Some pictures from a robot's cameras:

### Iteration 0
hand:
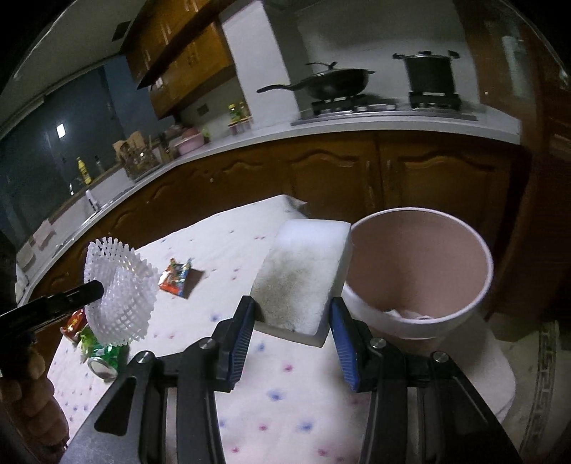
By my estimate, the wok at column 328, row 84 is 28.5in from the camera.
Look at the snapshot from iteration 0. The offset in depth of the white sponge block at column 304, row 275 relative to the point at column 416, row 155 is -16.6in.

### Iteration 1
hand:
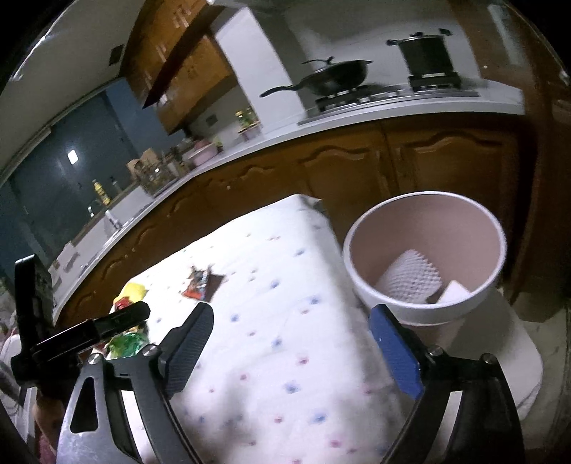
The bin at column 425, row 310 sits 6.1in from the camera.
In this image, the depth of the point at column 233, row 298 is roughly 12.5in.
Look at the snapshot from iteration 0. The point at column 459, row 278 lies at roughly 9.8in from the camera.
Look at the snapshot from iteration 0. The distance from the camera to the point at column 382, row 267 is 13.6in.
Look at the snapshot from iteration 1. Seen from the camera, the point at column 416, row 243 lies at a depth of 12.5in.
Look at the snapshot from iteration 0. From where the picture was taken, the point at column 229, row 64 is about 36.2in away.
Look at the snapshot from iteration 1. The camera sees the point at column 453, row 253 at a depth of 10.7in.
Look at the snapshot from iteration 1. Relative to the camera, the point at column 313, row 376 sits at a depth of 6.9in.
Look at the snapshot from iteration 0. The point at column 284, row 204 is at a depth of 18.4in.
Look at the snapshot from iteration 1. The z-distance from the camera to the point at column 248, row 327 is 10.2in.
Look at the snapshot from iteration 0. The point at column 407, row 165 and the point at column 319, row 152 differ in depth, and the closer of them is the point at column 407, row 165.
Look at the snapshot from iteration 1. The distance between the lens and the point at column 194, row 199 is 58.4in.
